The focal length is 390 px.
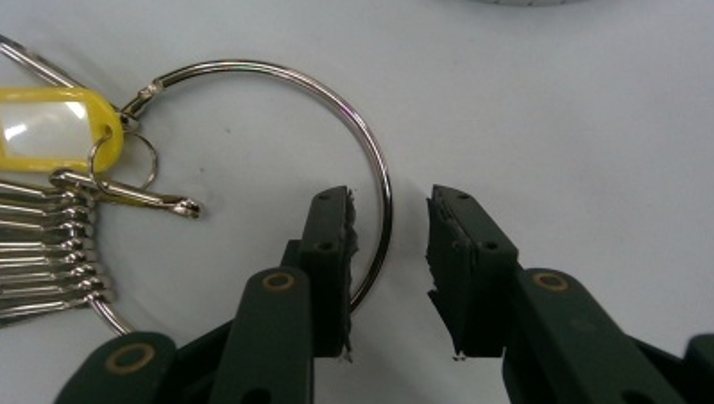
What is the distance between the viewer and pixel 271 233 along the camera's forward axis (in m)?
0.11

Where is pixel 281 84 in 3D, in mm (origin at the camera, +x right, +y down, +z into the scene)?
(-22, -34, 111)

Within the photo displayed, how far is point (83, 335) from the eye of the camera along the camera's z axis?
4.41 inches

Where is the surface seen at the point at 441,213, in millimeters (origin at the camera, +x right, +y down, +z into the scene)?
(19, 3, 87)

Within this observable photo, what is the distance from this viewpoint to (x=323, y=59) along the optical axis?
4.38 inches

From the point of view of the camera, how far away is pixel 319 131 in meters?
0.11

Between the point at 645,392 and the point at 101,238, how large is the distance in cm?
12.6

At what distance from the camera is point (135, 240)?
111mm

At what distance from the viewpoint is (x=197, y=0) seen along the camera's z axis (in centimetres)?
10.8

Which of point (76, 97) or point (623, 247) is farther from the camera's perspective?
point (623, 247)

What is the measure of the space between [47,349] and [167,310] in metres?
0.04

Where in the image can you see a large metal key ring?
[373,161]

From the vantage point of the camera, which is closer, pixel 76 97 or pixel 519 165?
pixel 76 97

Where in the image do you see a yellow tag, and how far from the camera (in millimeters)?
(47, 131), 100 millimeters

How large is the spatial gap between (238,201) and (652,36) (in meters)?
0.13

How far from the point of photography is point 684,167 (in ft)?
0.40

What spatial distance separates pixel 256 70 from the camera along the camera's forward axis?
10.9cm

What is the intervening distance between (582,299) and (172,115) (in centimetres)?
10.8
